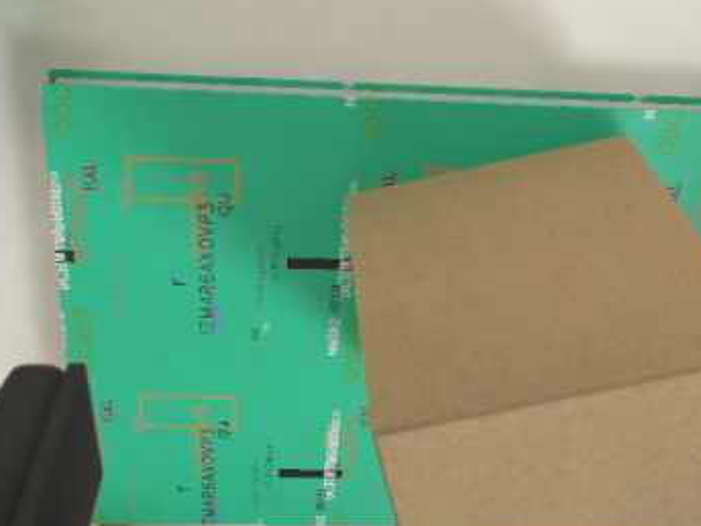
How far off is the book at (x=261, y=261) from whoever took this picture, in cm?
22.0cm or so.
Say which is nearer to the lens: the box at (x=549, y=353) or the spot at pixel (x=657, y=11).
The box at (x=549, y=353) is closer.
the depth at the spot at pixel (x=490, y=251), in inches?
The spot at pixel (x=490, y=251) sits about 7.1in away.
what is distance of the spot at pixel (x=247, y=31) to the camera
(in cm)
The depth is 20.2cm.
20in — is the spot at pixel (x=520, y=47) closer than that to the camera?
Yes
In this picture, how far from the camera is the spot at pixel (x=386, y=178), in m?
Looks like 0.211m.
